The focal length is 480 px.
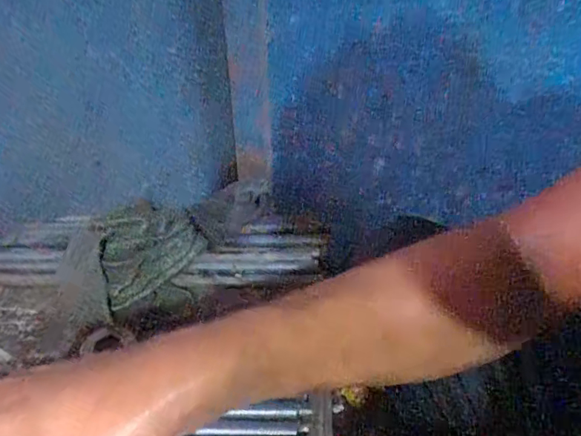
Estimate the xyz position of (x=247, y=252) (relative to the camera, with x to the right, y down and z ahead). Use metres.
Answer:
(-0.041, 0.033, 0.448)

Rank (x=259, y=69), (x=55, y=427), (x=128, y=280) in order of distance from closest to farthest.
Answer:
1. (x=55, y=427)
2. (x=259, y=69)
3. (x=128, y=280)

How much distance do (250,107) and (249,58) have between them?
0.062 metres

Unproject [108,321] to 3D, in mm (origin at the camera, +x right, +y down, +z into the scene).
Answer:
(-154, 88, 405)

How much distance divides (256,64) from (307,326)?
210mm

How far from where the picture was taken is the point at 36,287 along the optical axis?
0.446 m

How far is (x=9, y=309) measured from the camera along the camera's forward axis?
1.421ft

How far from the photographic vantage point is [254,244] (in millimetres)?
457

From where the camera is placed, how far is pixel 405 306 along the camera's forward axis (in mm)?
262

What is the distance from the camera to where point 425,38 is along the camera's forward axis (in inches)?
8.77

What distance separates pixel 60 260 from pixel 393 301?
33.0 cm

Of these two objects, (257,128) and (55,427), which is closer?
(55,427)

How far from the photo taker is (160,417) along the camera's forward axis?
19.7 cm

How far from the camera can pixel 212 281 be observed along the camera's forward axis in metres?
0.426

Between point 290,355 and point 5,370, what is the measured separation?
0.923ft

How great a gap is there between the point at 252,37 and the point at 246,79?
0.065 metres

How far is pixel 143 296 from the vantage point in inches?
16.25

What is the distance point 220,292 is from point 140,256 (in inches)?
3.03

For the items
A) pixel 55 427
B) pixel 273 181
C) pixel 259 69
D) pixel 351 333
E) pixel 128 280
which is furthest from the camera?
pixel 273 181

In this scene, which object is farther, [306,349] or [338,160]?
[338,160]

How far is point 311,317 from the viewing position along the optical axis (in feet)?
0.783

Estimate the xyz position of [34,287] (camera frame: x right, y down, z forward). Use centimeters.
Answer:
(-24.0, 6.5, 44.7)

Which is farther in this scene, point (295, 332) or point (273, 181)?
point (273, 181)
